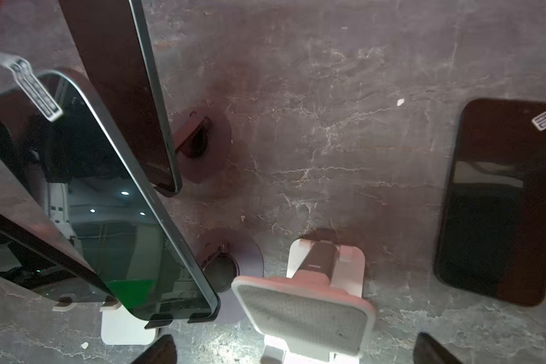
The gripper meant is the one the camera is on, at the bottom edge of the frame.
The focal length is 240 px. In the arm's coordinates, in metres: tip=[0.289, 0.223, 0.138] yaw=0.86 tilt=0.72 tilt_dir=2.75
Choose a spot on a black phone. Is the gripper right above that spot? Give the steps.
Black phone: at (506, 172)
Spot straight below the gripper: (304, 330)
Gap right in the picture ≈ 0.145 m
Gap up in the picture ≈ 0.096 m
Picture right, in the arm's axes = (cos(yaw), sin(yaw)) = (cos(0.86), sin(0.86)) = (0.652, 0.758)
Picture up, in the arm's axes = (-sin(yaw), cos(yaw)) = (-0.758, 0.652)
Move = gap right · picture right + gap up · picture up = 0.145 · (0.652, 0.758) + 0.096 · (-0.758, 0.652) = (0.022, 0.173) m
New position = tip + move = (0.289, 0.223) + (0.022, 0.173) = (0.311, 0.396) m
Length of the move = √(0.022² + 0.173²) = 0.174 m
Lined up (within 0.02 m)? 0.174 ≥ 0.02, so no
